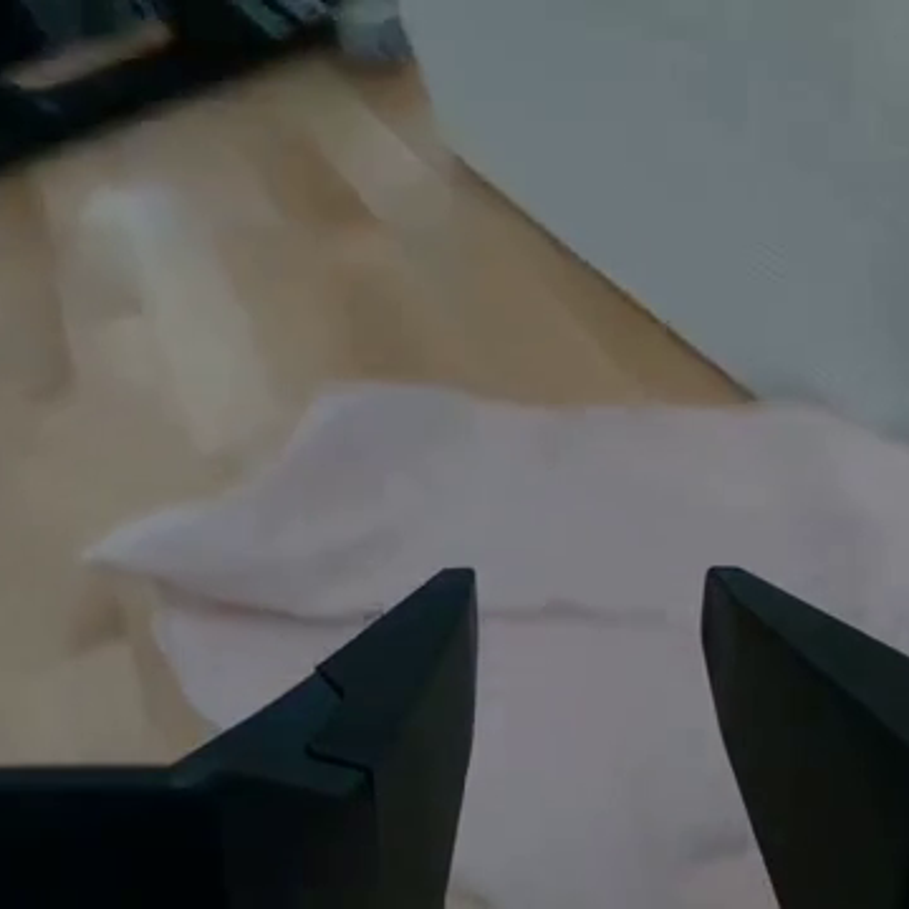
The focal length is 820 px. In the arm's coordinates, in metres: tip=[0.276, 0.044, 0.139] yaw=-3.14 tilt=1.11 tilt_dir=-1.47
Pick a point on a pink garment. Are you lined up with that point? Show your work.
Pink garment: at (592, 503)
Going straight down, the gripper lands at: (658, 893)
Offset right in the picture ≈ -0.009 m
Offset up in the picture ≈ 0.125 m
Picture right, in the arm's axes = (cos(yaw), sin(yaw)) = (cos(-3.14), sin(-3.14)) = (-1.000, -0.002)
Picture up, in the arm's axes = (-sin(yaw), cos(yaw)) = (0.002, -1.000)
Move = offset right · picture right + offset up · picture up = -0.009 · (-1.000, -0.002) + 0.125 · (0.002, -1.000) = (0.009, -0.125) m
New position = tip + move = (0.276, 0.044) + (0.009, -0.125) = (0.285, -0.081) m
Distance to move = √(0.009² + (-0.125)²) = 0.125 m
Lined up (within 0.02 m)? 0.125 ≥ 0.02, so no
